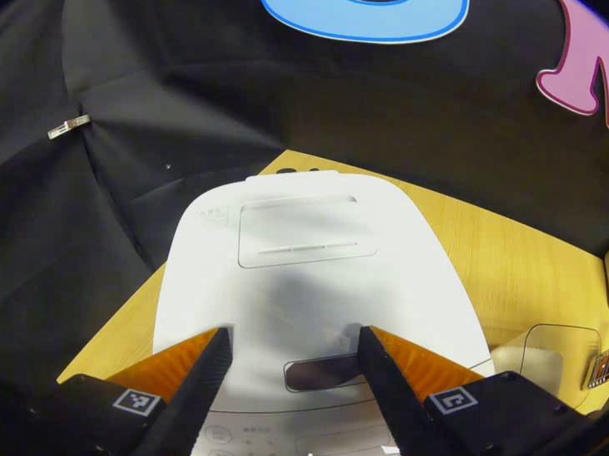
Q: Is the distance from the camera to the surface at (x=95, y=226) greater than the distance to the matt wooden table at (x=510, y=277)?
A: Yep
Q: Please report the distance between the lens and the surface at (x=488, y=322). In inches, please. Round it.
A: 13 inches
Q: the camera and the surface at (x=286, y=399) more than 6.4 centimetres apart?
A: Yep
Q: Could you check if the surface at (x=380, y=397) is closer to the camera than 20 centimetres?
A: Yep
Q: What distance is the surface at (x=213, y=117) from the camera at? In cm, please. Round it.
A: 55 centimetres
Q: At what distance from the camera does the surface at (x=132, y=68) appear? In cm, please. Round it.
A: 41 centimetres
